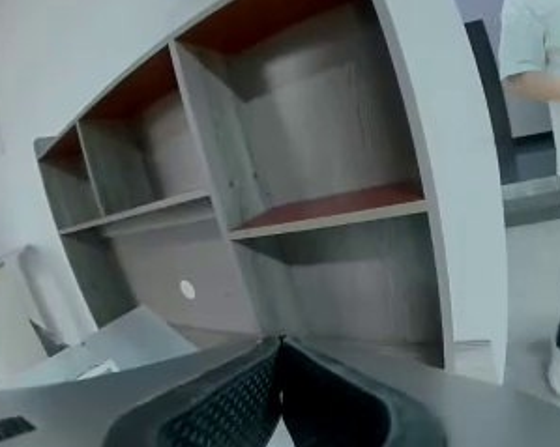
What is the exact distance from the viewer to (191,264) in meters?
0.633

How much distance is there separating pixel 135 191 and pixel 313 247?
40.8cm

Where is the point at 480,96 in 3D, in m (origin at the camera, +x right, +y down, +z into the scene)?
(0.252, -0.157, 0.289)

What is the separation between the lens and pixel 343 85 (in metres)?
0.366

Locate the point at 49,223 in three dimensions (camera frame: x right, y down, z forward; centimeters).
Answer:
(-99.9, 1.4, 104.1)

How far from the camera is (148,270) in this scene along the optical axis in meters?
0.733

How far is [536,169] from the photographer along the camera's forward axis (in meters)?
2.271

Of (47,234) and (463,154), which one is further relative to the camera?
(47,234)

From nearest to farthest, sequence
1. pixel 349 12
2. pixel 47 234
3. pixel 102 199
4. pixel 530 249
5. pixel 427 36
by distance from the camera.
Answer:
pixel 427 36
pixel 349 12
pixel 102 199
pixel 47 234
pixel 530 249

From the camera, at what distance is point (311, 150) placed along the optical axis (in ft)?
1.373

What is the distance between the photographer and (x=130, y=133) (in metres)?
0.581

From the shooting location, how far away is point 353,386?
75mm

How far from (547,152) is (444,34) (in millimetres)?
3645

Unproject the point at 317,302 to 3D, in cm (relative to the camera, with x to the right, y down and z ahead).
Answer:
(6.7, 14.3, 50.2)

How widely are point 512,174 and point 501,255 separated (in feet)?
9.568

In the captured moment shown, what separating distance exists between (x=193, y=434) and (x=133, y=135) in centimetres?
66.0

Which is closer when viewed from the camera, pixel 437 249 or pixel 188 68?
pixel 437 249

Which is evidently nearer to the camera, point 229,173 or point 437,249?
point 437,249

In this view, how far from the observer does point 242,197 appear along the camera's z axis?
41.3cm

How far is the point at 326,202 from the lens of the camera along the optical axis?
1.253ft

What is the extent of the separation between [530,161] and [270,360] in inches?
146.13

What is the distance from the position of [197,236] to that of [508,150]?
12.406 feet

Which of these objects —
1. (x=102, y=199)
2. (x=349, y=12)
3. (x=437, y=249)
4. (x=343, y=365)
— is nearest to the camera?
(x=343, y=365)
